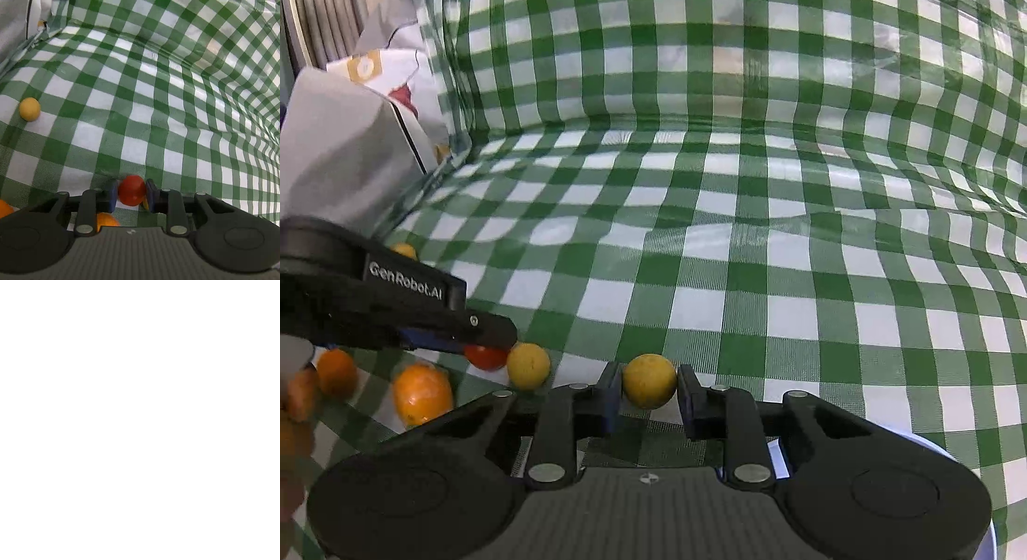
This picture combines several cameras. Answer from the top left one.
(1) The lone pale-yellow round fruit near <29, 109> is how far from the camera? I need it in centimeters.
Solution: 14.5 cm.
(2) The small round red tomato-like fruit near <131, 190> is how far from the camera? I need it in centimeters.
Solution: 14.6 cm.
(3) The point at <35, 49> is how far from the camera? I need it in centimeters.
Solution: 20.1 cm.
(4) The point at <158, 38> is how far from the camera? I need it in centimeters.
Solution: 29.8 cm.
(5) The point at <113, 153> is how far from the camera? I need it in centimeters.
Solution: 19.0 cm.
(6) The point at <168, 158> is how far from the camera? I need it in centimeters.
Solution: 22.4 cm.
